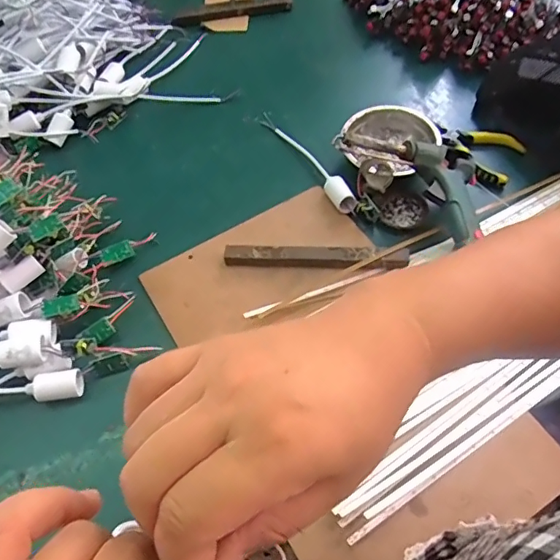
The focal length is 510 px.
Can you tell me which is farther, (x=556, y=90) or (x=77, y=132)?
(x=77, y=132)

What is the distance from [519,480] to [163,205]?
1.706 ft

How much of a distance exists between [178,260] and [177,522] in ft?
1.609

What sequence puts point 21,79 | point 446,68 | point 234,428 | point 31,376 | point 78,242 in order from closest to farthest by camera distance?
1. point 234,428
2. point 31,376
3. point 78,242
4. point 21,79
5. point 446,68

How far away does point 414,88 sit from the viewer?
30.10 inches

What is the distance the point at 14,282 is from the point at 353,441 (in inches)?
19.11

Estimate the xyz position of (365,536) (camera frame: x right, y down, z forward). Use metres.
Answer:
(0.075, 0.225, 0.446)

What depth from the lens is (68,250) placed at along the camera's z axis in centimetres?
59.7

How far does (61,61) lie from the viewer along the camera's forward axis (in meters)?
0.720

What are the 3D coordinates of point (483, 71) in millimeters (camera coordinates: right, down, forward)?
(298, -305, 744)

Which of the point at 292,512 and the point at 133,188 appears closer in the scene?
the point at 292,512

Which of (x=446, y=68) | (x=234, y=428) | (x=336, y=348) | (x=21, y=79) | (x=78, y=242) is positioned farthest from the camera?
(x=446, y=68)

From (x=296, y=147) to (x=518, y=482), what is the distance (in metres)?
0.484

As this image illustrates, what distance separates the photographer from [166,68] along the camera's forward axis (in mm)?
794

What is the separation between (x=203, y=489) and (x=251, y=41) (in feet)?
2.774

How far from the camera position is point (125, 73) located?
802mm

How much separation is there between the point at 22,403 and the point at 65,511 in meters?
0.406

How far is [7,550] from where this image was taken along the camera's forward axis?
163mm

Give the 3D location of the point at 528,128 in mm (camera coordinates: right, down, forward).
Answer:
(328, -199, 668)

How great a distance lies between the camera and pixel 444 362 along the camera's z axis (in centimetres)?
20.8

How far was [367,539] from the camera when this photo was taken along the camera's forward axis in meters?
0.446

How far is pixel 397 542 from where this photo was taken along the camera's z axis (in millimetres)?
445

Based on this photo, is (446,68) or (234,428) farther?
(446,68)
